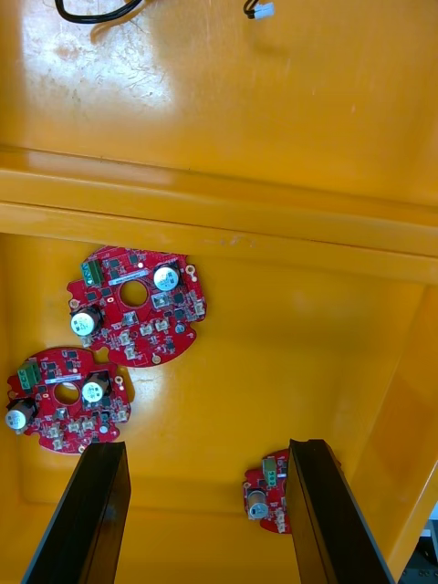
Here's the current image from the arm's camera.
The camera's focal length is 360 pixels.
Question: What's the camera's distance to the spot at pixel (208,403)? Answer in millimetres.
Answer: 290

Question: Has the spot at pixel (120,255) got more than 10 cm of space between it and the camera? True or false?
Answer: True

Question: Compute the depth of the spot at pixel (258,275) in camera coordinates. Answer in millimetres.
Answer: 252

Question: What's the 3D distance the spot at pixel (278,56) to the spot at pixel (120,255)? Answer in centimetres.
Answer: 15.4

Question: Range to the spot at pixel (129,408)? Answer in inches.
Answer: 10.9

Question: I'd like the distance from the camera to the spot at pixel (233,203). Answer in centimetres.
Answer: 17.2

